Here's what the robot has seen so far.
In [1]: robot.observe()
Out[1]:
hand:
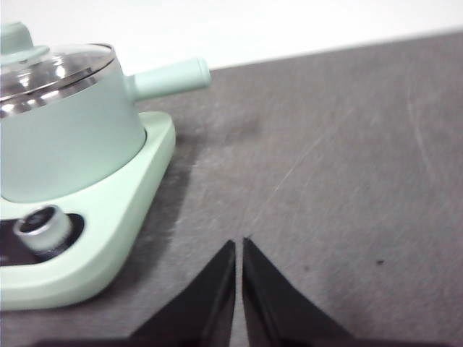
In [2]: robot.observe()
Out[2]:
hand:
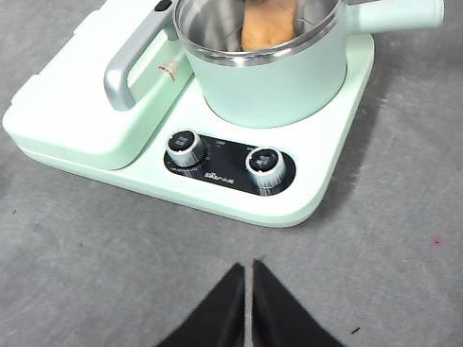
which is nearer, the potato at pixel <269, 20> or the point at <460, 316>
The point at <460, 316>
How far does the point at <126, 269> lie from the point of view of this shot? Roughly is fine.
~17 inches
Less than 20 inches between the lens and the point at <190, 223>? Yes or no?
Yes
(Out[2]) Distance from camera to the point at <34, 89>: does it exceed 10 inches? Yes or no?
Yes
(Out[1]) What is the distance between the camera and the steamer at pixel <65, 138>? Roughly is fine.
~11 inches
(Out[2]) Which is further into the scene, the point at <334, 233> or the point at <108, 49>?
The point at <108, 49>
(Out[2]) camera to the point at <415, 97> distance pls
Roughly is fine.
~18 inches
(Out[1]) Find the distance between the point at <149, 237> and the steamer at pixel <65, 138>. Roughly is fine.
~4 inches
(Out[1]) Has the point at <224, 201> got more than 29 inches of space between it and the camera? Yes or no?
No
